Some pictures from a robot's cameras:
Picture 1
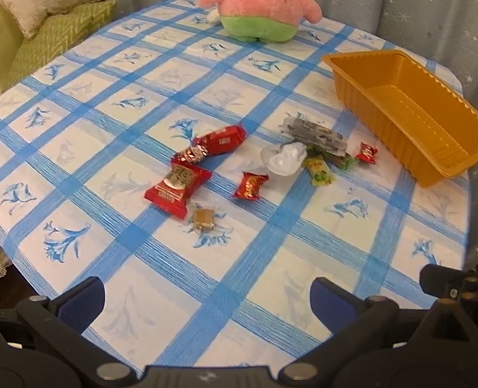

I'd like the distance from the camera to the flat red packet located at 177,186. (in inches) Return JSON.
{"value_in": 13.0}
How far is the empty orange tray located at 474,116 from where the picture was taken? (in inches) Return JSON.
{"value_in": 16.1}
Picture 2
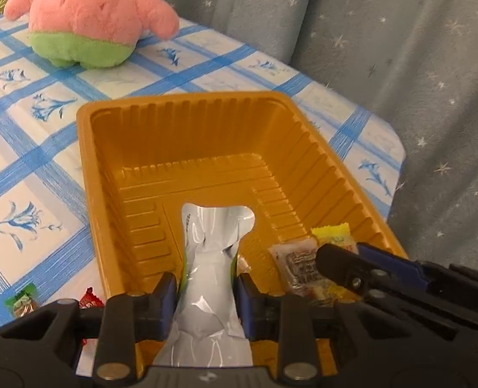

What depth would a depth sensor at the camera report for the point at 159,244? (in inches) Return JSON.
{"value_in": 9.9}
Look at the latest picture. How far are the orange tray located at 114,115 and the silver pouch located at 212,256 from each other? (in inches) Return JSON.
{"value_in": 6.7}
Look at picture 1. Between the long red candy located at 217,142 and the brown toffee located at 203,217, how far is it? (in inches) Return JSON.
{"value_in": 4.2}
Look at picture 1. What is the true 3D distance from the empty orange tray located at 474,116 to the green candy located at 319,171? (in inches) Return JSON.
{"value_in": 12.4}
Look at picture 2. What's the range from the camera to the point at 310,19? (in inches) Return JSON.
{"value_in": 21.2}
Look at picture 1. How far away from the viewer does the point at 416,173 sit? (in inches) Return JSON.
{"value_in": 15.1}
